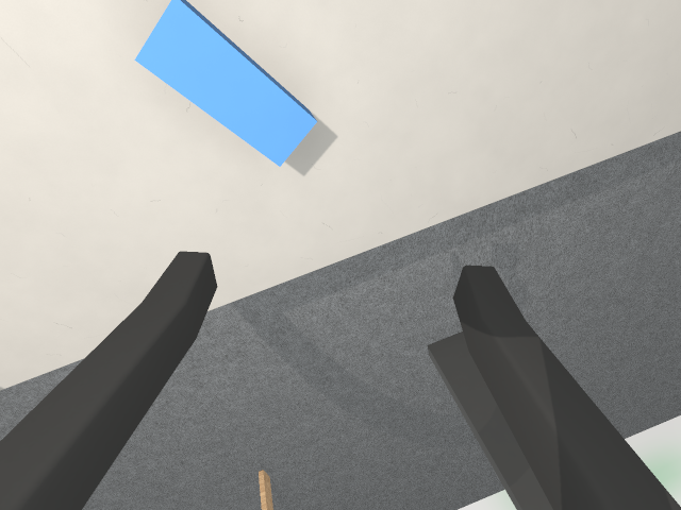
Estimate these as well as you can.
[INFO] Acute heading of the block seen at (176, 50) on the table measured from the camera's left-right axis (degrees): 44
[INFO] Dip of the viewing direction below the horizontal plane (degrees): 51
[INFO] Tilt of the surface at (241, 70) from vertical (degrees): 90
